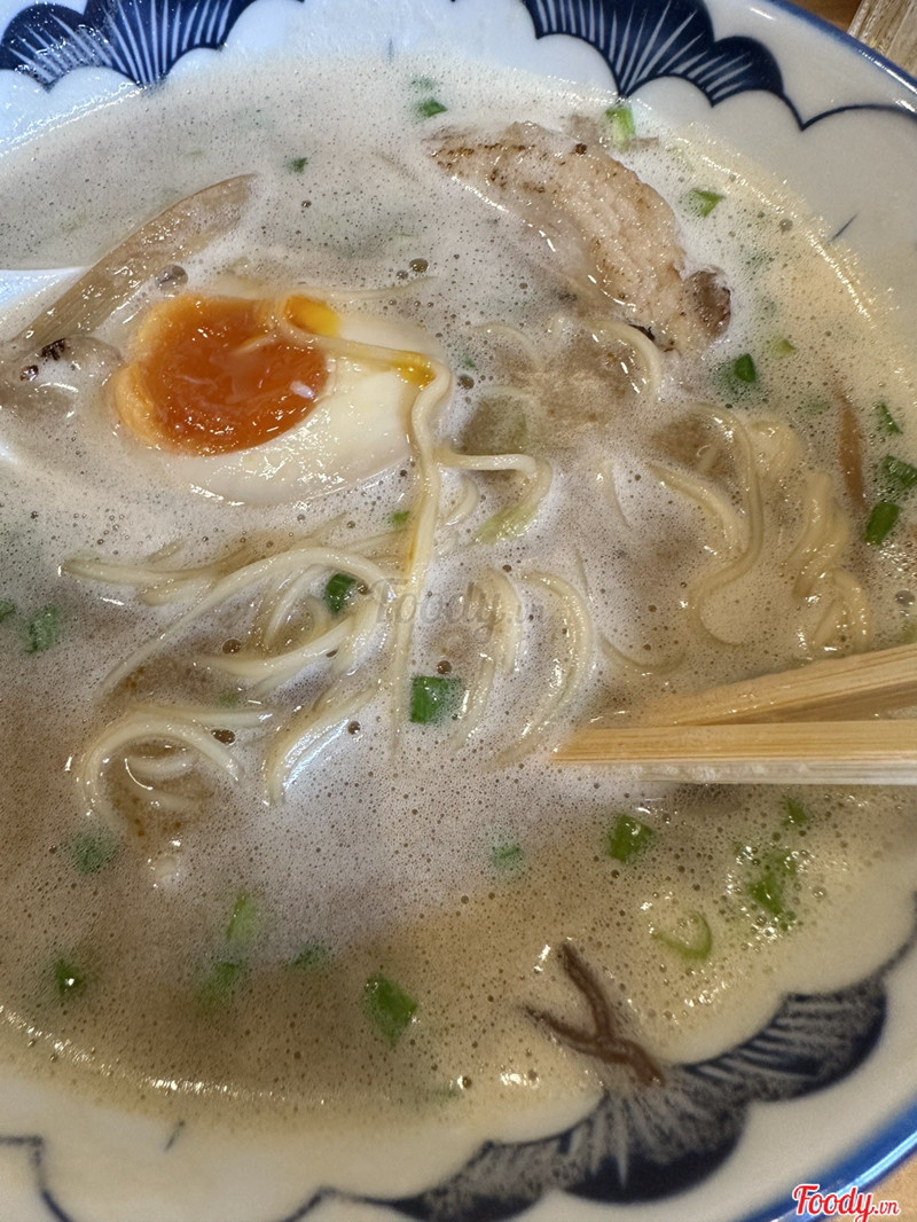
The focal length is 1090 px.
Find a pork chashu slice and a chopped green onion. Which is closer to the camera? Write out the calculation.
Pork chashu slice: pixel (594, 226), depth ~ 19.0 cm
Chopped green onion: pixel (388, 1007), depth ~ 14.4 cm
Depths: 14.4 < 19.0
Answer: chopped green onion
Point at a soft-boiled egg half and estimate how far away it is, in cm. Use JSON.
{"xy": [271, 392], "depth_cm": 17.6}
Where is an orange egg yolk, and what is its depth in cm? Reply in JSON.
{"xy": [217, 376], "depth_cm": 18.0}
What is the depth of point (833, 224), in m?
0.189
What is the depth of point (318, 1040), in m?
0.142
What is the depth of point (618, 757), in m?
0.152
